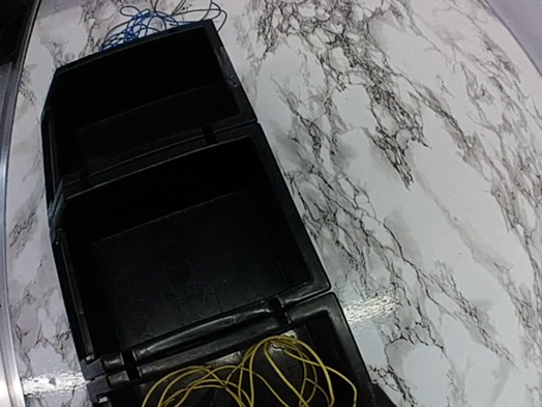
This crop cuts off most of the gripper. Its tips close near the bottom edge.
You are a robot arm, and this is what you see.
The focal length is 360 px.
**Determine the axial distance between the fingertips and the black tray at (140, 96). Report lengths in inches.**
10.3

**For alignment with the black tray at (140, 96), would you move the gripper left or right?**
left

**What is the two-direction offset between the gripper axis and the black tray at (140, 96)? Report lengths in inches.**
left by 5.6 and up by 2.5

